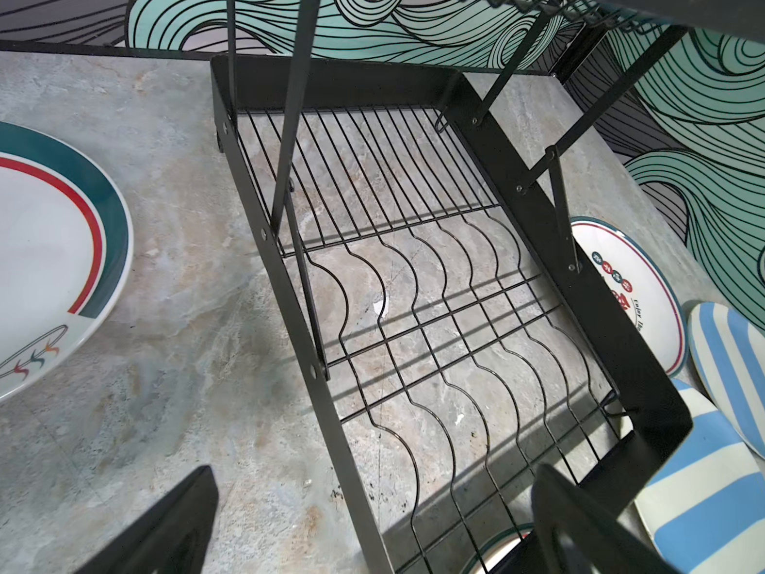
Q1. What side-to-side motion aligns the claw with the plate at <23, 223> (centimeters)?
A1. Estimate: 24.0 cm to the left.

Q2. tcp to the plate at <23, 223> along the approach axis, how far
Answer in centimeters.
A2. 15.6 cm ahead.

